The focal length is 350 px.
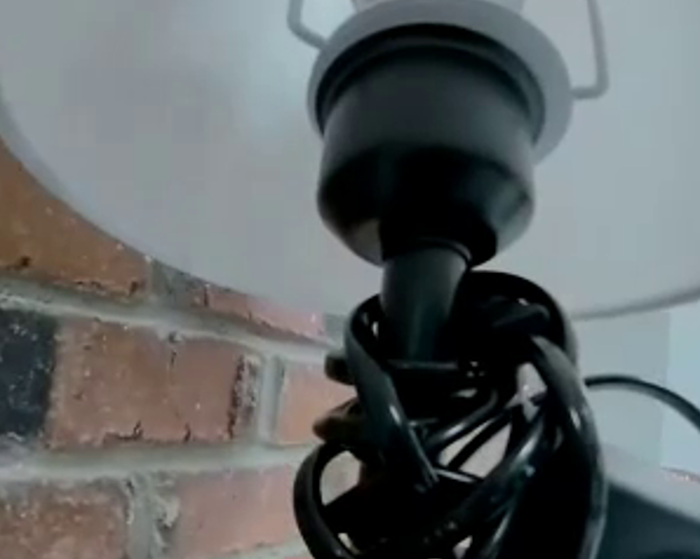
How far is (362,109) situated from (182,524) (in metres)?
0.173

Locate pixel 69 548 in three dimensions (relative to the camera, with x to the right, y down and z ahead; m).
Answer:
(-0.110, 0.090, 0.087)

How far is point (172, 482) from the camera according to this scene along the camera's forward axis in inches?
4.98

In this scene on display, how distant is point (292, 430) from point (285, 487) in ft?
0.109

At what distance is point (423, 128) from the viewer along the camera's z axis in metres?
0.090

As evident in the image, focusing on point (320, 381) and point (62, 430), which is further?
point (320, 381)

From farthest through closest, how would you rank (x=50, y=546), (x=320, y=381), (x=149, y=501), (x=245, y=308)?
(x=320, y=381), (x=245, y=308), (x=149, y=501), (x=50, y=546)

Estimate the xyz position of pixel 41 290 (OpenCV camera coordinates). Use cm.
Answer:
(-10.7, -0.4, 10.5)

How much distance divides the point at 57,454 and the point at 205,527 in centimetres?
7.7

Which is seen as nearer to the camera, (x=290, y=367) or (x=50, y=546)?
(x=50, y=546)

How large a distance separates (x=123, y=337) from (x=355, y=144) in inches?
4.26

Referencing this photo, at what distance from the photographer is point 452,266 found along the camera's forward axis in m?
0.093

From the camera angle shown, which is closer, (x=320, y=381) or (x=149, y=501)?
(x=149, y=501)

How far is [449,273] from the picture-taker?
0.092m

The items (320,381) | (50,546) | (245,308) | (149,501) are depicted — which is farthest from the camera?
(320,381)

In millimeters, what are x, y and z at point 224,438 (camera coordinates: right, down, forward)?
(-61, 72, 152)

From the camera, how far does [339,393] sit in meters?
0.221

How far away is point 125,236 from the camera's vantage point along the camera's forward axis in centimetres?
13.3

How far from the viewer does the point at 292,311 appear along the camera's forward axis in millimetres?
197

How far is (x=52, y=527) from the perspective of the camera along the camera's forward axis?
0.086 metres

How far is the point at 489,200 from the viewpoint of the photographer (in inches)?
3.49

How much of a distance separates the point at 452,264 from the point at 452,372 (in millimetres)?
29

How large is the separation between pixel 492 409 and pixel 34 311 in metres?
0.147
